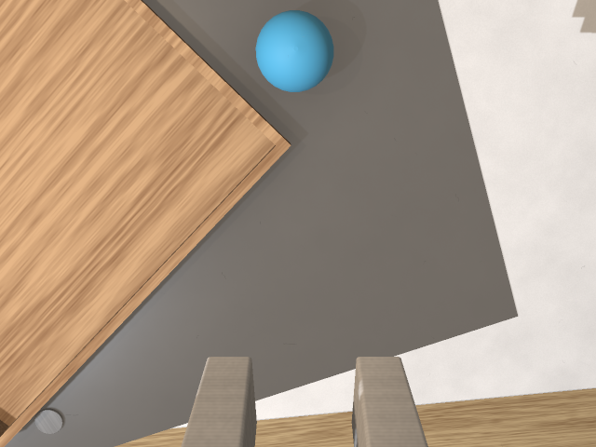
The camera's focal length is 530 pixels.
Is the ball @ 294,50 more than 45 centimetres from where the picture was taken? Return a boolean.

False

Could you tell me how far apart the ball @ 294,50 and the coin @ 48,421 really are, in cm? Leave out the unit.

29.2

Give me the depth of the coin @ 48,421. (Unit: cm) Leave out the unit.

35.7

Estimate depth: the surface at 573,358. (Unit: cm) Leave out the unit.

36.3

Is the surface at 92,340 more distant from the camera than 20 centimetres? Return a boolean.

True

